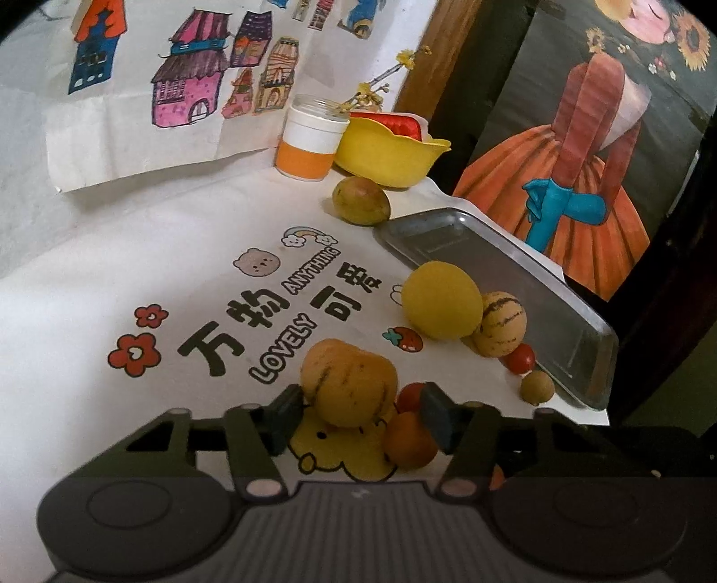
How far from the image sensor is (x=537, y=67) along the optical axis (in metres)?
0.575

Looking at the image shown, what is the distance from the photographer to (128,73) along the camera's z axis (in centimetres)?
15.4

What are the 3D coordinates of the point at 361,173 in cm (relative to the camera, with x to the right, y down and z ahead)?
(0.1, -21.1, 48.0)

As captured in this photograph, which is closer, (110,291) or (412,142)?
(110,291)

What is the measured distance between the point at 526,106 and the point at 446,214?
52.4cm

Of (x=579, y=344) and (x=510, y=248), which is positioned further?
(x=510, y=248)

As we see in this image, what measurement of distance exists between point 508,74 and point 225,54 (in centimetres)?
72.5

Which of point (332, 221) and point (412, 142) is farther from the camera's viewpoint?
point (412, 142)

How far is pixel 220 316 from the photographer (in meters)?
0.197

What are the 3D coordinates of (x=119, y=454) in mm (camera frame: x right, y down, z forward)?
(-60, 36, 61)

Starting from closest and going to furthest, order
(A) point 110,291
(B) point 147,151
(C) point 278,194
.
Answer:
(A) point 110,291, (B) point 147,151, (C) point 278,194

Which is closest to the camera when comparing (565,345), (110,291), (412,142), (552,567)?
(552,567)

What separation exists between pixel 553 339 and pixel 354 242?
0.240m

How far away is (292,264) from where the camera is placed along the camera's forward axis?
0.878 feet

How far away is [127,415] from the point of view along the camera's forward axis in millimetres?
125

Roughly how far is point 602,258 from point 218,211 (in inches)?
38.44

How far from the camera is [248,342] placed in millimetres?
190

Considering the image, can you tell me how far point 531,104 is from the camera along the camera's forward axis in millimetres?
638

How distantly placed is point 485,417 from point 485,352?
0.558 ft

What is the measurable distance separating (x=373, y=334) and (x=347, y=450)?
3.78 inches

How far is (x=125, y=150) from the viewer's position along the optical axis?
0.192m

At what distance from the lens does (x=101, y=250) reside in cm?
19.2

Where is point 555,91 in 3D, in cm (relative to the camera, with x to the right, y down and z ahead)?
(49.2, -55.5, 59.5)
